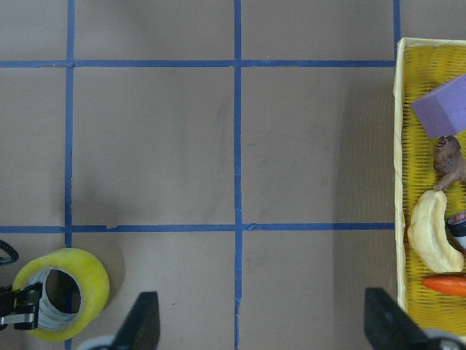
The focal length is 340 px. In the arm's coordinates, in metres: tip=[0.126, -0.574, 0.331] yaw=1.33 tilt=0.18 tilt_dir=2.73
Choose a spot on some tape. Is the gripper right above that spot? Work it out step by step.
Tape: at (59, 326)
Where the gripper would land: (238, 233)
Gap right in the image: about -0.241 m
Gap up in the image: about -0.116 m
Image right, in the arm's axes = (cos(yaw), sin(yaw)) = (cos(1.33), sin(1.33)) = (0.238, 0.971)
Image up, in the arm's axes = (-sin(yaw), cos(yaw)) = (-0.971, 0.238)
Move = gap right * image right + gap up * image up = -0.241 * (0.238, 0.971) + (-0.116) * (-0.971, 0.238) = (0.055, -0.262) m
New position = tip + move = (0.126, -0.574) + (0.055, -0.262) = (0.181, -0.836) m
Length of the move = sqrt(0.055^2 + (-0.262)^2) = 0.268 m
Lined up (within 0.02 m)? 0.268 >= 0.02, so no
